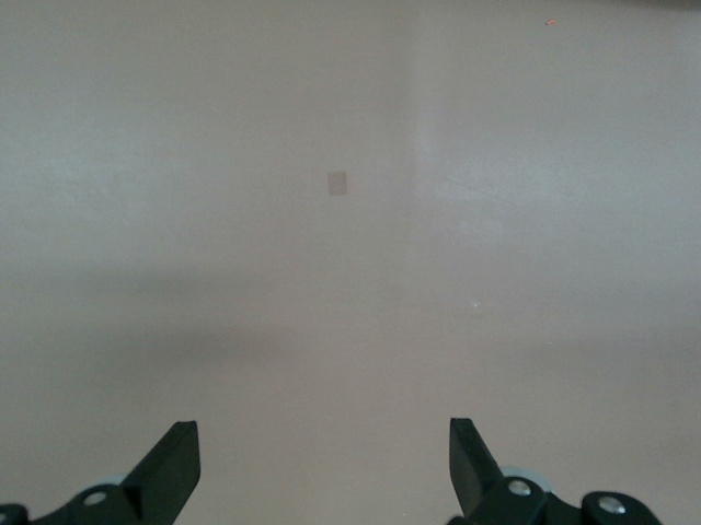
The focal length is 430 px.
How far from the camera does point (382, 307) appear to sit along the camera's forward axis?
1.851ft

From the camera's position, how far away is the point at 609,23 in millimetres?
528

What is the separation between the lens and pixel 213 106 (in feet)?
1.708

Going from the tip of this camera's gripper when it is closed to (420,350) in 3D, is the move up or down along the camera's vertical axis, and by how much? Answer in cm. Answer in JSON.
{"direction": "down", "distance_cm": 5.1}

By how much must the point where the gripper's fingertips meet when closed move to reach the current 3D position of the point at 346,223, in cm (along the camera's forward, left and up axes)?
(38.3, -0.1, 11.8)

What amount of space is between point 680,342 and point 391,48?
0.562m

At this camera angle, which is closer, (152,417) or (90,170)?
(90,170)

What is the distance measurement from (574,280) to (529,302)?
68 millimetres

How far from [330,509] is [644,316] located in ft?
1.694

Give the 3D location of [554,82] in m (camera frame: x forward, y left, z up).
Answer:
(0.535, -0.255, 0.235)

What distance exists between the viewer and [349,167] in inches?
21.19

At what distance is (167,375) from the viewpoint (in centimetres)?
56.3

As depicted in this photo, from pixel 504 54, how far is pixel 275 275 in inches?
15.85

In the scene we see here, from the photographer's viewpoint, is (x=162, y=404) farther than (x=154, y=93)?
Yes

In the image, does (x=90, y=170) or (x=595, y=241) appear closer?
(x=90, y=170)

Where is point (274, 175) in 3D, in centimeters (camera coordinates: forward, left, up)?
(53.5, 10.0, 11.6)

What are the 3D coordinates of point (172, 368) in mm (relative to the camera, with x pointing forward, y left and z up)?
(562, 241, -134)

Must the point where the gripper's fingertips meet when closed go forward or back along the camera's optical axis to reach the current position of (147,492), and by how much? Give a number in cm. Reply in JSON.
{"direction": "back", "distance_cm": 4.9}

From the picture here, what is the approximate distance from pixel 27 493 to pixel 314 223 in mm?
538

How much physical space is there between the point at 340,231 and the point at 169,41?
30.9cm

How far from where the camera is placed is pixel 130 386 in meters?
0.563

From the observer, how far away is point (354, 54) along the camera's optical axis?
52.0 centimetres

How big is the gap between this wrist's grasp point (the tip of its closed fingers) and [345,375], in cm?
41.9

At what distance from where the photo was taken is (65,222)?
53.1cm

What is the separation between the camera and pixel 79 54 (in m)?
0.506
